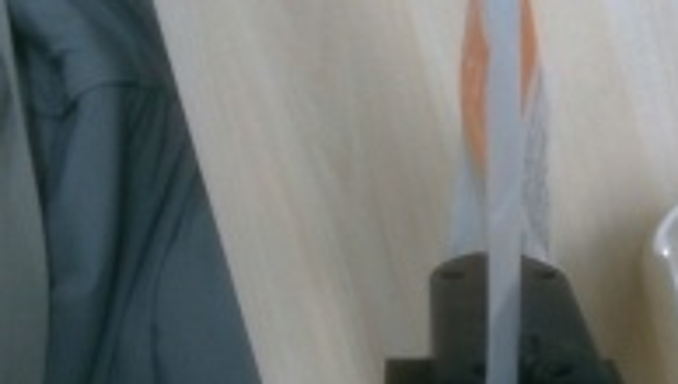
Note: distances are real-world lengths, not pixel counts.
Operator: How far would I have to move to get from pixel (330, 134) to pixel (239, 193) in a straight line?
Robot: 4.9cm
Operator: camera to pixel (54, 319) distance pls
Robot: 40.4cm
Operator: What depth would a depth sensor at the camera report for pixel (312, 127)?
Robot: 34.4cm
